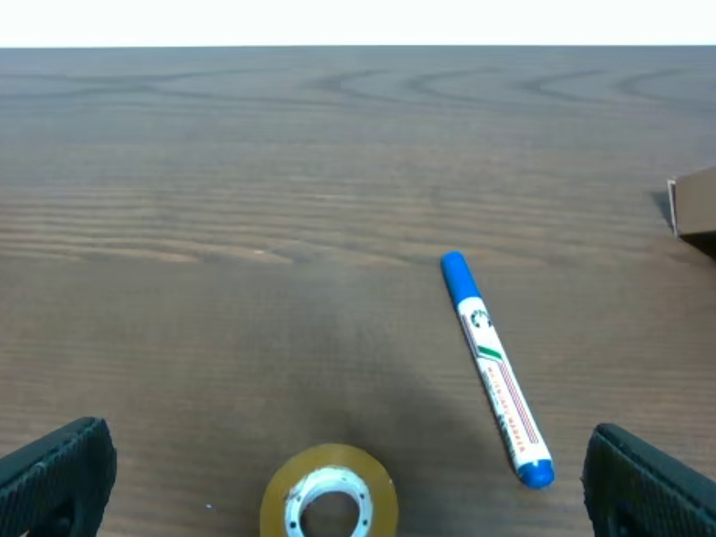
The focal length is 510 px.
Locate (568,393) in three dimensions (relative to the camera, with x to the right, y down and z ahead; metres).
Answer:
(0.107, 0.064, 0.259)

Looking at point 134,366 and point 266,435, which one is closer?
point 266,435

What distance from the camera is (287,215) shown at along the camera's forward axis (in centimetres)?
35.9

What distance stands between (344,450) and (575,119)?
36.8cm

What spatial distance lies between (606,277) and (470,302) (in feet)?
0.319

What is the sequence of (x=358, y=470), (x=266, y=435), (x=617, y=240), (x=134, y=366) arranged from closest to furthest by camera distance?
(x=358, y=470), (x=266, y=435), (x=134, y=366), (x=617, y=240)

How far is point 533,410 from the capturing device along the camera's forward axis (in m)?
0.253

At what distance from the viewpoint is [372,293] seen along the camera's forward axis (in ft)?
1.008

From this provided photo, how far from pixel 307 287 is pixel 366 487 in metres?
0.134

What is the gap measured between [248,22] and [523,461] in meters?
0.522

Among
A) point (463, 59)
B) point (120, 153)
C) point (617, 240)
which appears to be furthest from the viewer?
point (463, 59)

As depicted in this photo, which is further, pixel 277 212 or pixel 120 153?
pixel 120 153

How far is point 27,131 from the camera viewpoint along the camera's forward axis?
442 millimetres

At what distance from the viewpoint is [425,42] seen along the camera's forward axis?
565 mm

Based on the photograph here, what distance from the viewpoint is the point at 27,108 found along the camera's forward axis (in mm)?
474

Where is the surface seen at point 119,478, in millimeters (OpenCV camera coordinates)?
(-110, 97, 228)

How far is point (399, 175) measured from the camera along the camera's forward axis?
391mm

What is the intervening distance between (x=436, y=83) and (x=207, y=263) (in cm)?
30.4

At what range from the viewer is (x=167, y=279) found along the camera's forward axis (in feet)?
1.037

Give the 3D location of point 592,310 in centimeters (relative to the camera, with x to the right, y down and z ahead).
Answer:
(13.6, 2.5, 29.7)

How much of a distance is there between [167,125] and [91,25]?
22.3 centimetres

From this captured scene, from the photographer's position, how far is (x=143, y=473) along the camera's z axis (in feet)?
0.753

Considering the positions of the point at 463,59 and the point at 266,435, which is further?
the point at 463,59
